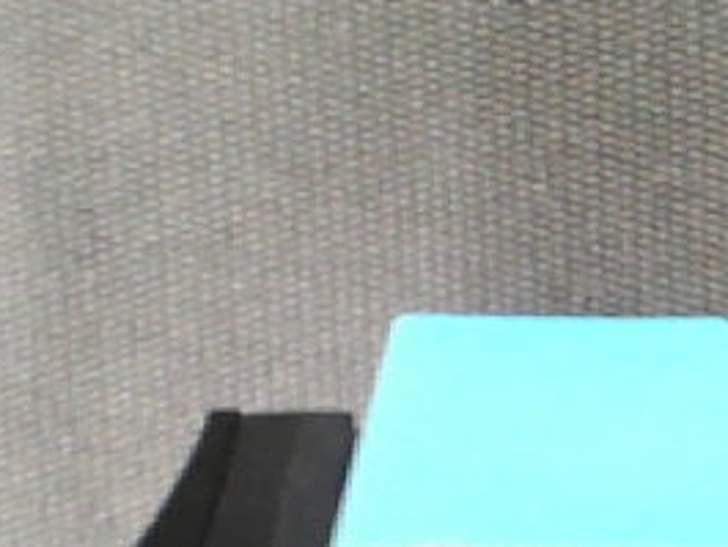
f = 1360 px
Q1. Depth to the light blue studded block at (561, 490), please. Measure in inches. Answer in JSON.
A1. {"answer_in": 3.6}

Q2. Can you tell me whether the point at (641, 342) or the point at (256, 243) is closer to the camera? Answer in JSON.
A2. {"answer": "point at (641, 342)"}

Q3. For this image, determine the depth of the point at (388, 204). Measure in inches. Answer in JSON.
A3. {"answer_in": 7.9}

Q4. Range to the point at (553, 72)? Measure in inches. Answer in JSON.
A4. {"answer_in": 7.5}

